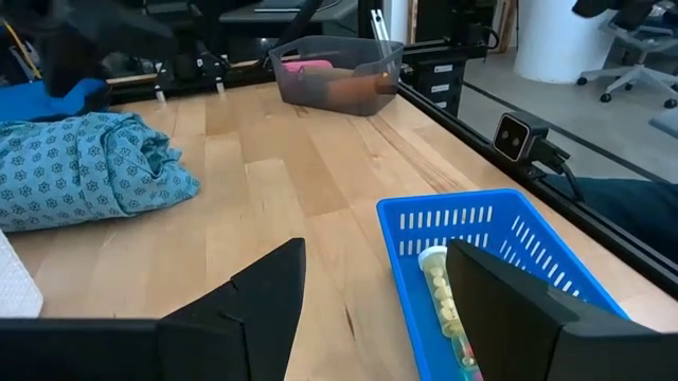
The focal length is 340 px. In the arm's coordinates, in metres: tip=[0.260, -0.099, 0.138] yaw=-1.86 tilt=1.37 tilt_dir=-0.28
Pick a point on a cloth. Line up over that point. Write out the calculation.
Cloth: pixel (90, 168)
Spot straight below the gripper: below the picture
Error right in the picture ≈ -0.260 m
Error up in the picture ≈ 0.211 m
Picture right, in the arm's axes = (cos(yaw), sin(yaw)) = (cos(-1.86), sin(-1.86)) = (-0.285, -0.958)
Picture up, in the arm's axes = (-sin(yaw), cos(yaw)) = (0.958, -0.285)
Move = error right × picture right + error up × picture up = -0.260 × (-0.285, -0.958) + 0.211 × (0.958, -0.285) = (0.276, 0.189) m
Goal = tip + move = (0.260, -0.099) + (0.276, 0.189) = (0.536, 0.090) m
Distance to move = √(0.276² + 0.189²) = 0.335 m
Already lined up (within 0.02 m)? 0.335 ≥ 0.02, so no
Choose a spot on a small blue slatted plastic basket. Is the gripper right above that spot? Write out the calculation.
Small blue slatted plastic basket: pixel (491, 218)
Spot straight below the gripper: below the picture
Error right in the picture ≈ 0.114 m
Error up in the picture ≈ 0.157 m
Picture right, in the arm's axes = (cos(yaw), sin(yaw)) = (cos(-1.86), sin(-1.86)) = (-0.285, -0.958)
Picture up, in the arm's axes = (-sin(yaw), cos(yaw)) = (0.958, -0.285)
Move = error right × picture right + error up × picture up = 0.114 × (-0.285, -0.958) + 0.157 × (0.958, -0.285) = (0.118, -0.154) m
Goal = tip + move = (0.260, -0.099) + (0.118, -0.154) = (0.378, -0.253) m
Distance to move = √(0.118² + (-0.154)²) = 0.194 m
Lined up (within 0.02 m)? 0.194 ≥ 0.02, so no
